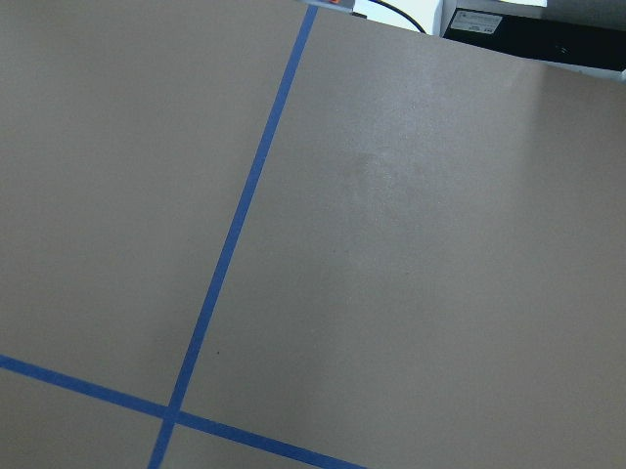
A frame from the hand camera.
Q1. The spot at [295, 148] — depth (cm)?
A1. 41.9 cm.

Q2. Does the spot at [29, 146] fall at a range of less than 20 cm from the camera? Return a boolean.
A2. False

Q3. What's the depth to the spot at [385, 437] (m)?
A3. 0.365 m.

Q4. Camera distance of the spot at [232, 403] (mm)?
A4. 370 mm.

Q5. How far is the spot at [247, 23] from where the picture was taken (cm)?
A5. 44.7 cm.

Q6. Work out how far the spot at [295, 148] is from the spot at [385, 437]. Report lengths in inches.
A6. 10.3 in.

